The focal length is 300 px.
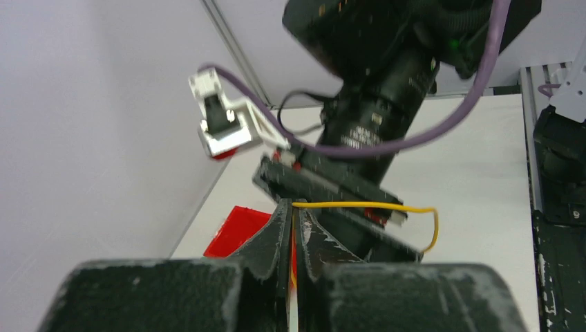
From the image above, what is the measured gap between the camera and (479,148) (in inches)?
23.15

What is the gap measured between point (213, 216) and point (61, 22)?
49.5cm

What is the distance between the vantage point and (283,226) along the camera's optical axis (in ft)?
0.341

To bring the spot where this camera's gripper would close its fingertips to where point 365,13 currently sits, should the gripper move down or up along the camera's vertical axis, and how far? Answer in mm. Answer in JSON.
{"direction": "up", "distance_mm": 103}

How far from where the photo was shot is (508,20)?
0.180m

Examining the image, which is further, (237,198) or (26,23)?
(237,198)

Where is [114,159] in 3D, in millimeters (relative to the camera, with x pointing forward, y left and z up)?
(625, 387, 16)

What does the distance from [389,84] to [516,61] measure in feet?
2.209

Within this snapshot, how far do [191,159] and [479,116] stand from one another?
70.0 centimetres

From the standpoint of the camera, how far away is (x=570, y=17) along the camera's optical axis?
58.4 centimetres

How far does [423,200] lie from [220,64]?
67.2cm

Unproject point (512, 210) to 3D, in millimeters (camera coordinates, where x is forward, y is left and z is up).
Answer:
(488, -354, -72)

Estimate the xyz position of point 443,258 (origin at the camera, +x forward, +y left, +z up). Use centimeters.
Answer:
(48.1, -23.6, -14.8)

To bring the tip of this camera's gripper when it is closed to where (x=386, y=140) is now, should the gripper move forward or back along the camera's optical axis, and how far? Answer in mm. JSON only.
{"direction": "forward", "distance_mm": 54}

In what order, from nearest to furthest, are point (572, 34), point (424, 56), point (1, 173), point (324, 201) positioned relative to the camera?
point (324, 201)
point (424, 56)
point (1, 173)
point (572, 34)

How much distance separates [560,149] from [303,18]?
45.4 cm

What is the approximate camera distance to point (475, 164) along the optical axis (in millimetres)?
569

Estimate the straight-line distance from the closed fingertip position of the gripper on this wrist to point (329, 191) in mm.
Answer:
26

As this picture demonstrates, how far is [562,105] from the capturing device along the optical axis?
392mm

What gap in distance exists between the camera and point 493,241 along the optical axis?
46.8 cm

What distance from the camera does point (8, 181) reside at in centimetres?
48.3

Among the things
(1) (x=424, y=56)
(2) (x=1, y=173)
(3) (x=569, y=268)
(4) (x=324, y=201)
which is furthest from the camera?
(2) (x=1, y=173)

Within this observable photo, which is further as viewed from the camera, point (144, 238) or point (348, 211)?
point (144, 238)

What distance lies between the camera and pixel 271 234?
0.097m

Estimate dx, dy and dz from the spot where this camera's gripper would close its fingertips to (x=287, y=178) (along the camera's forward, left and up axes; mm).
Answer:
(14, 4, 13)

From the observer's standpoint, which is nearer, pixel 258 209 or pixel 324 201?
pixel 324 201

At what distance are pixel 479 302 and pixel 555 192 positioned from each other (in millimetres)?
590
